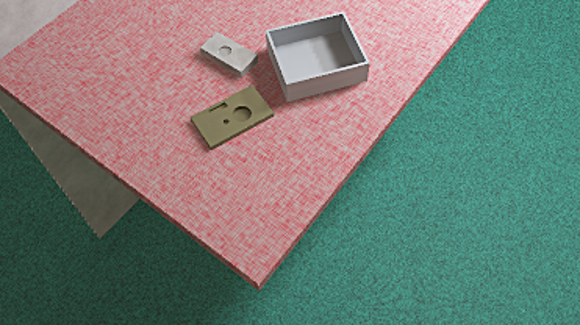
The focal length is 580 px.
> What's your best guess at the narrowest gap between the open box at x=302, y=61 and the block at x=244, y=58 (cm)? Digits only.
2.5
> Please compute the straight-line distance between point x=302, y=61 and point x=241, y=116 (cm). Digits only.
16.9
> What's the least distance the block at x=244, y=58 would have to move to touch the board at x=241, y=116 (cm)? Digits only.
3.1
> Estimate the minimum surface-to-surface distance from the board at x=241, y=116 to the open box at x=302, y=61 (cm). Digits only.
3.7
